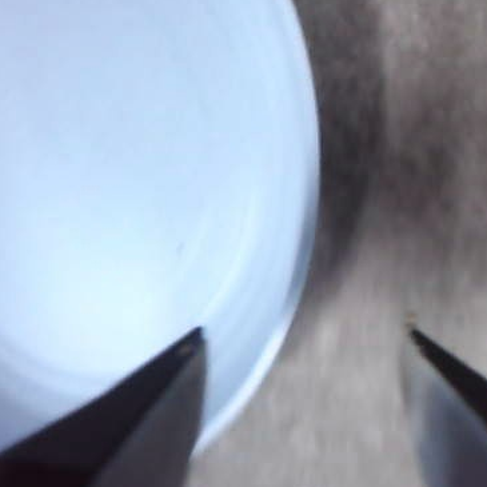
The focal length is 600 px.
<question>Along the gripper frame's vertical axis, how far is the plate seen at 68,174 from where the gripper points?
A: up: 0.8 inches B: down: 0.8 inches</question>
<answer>A</answer>
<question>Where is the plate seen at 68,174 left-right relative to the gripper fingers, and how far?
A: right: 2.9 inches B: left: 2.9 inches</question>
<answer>B</answer>
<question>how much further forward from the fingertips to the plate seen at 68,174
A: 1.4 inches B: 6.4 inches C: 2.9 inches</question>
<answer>C</answer>
